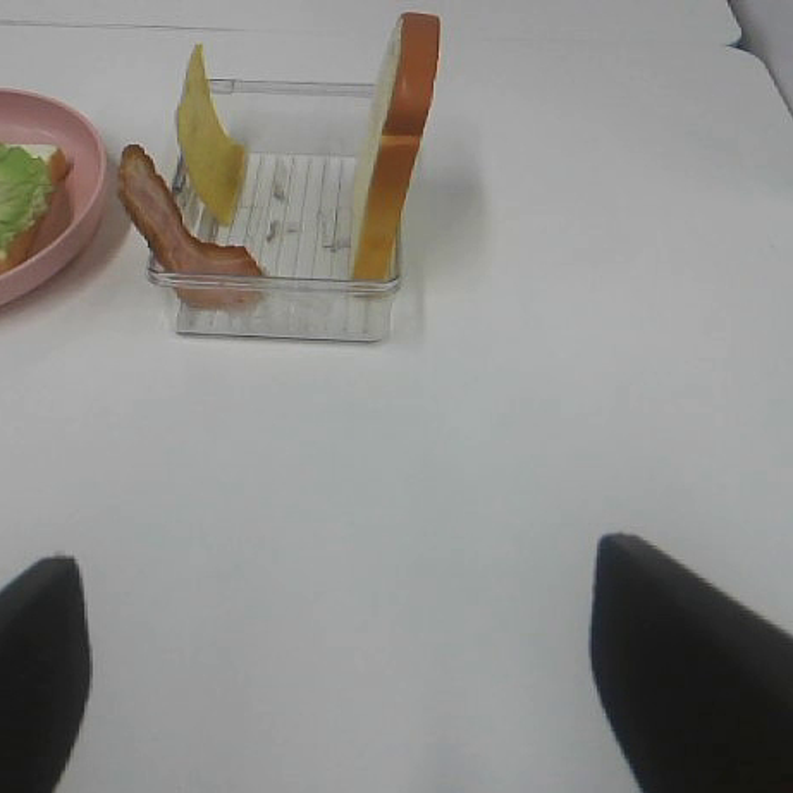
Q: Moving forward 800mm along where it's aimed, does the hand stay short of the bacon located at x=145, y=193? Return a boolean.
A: False
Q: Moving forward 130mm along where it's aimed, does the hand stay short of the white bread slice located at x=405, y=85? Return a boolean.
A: True
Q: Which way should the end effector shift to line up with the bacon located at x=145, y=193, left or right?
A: Left.
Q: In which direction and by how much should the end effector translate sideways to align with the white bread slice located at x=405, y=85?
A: 44mm to the right.
